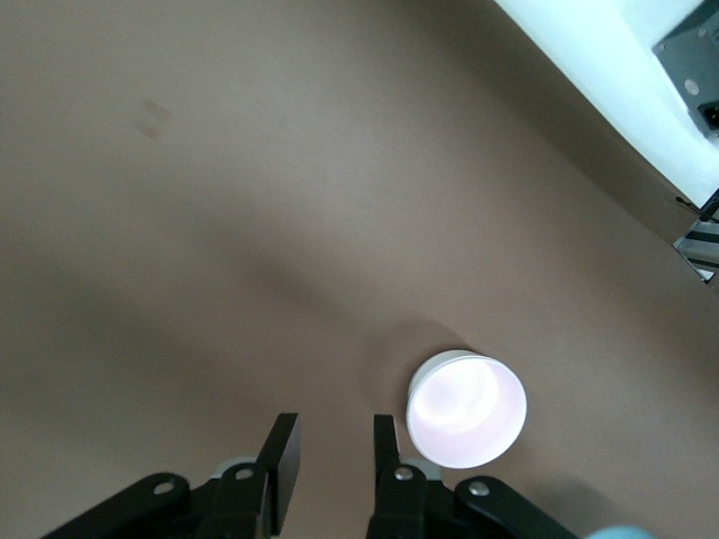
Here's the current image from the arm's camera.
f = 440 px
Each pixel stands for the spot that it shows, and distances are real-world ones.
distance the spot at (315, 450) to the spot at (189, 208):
281 mm
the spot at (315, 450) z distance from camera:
466 mm
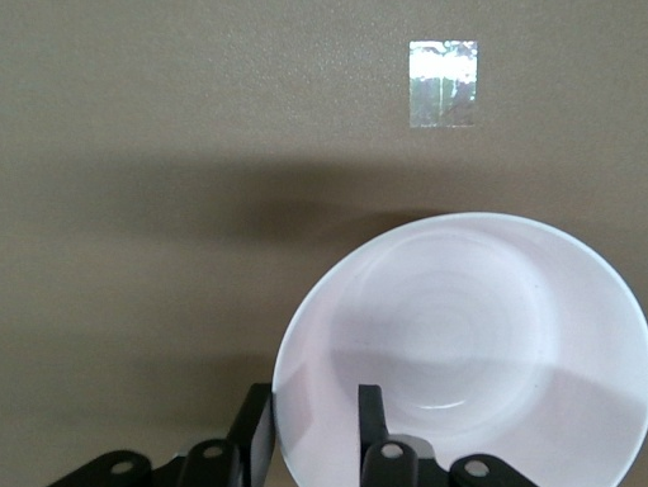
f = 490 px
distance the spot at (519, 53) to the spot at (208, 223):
130 mm
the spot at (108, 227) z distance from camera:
189 mm
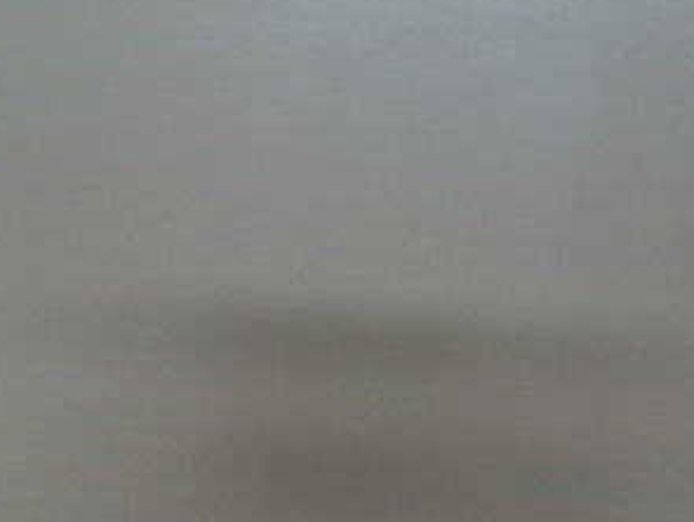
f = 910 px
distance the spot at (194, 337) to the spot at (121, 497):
117 mm
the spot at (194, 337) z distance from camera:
549 mm
